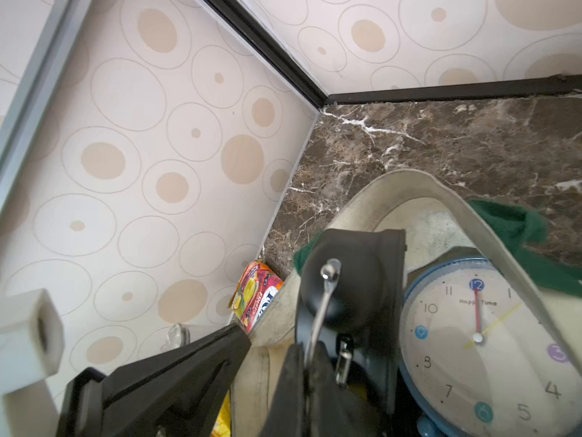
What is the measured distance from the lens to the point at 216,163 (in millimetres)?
540

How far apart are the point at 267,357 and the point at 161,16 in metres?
0.513

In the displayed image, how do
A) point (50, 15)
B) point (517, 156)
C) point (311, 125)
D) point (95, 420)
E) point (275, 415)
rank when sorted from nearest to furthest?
point (275, 415) < point (95, 420) < point (517, 156) < point (50, 15) < point (311, 125)

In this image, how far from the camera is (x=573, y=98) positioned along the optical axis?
0.246m

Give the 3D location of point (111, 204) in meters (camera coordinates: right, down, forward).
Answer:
(-0.317, -0.023, 0.457)

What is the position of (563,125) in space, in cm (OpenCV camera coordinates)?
(29.8, -9.4, 24.6)

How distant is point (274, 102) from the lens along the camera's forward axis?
0.573 metres

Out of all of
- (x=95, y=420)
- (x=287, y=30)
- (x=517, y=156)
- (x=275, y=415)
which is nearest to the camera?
(x=275, y=415)

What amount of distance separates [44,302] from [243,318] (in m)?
0.418

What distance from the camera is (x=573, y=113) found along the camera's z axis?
0.243m

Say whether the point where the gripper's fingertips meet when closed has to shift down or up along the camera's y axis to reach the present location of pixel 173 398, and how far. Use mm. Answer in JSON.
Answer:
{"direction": "down", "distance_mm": 45}

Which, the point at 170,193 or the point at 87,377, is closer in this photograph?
the point at 87,377

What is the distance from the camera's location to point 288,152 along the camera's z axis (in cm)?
63.3

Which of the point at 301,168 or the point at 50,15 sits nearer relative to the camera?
the point at 50,15

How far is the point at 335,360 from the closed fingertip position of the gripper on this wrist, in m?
0.011

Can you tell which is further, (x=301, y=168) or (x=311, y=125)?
(x=311, y=125)

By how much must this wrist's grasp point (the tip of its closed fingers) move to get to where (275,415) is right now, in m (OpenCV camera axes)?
(-0.011, -0.003, -0.033)

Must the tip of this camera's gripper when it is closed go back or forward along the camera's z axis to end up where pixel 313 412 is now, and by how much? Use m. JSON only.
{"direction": "back", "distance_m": 0.032}

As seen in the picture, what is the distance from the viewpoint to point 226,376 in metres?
0.168

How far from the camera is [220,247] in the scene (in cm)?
59.8

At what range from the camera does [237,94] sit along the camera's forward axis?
0.524m

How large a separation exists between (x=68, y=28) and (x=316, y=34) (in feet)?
1.196

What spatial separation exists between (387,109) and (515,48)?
0.591 ft

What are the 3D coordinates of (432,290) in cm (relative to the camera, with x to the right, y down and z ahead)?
(10.0, 4.7, 16.6)

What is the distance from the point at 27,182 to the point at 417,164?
586mm

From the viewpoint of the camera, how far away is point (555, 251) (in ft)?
0.740

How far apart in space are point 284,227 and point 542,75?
458 millimetres
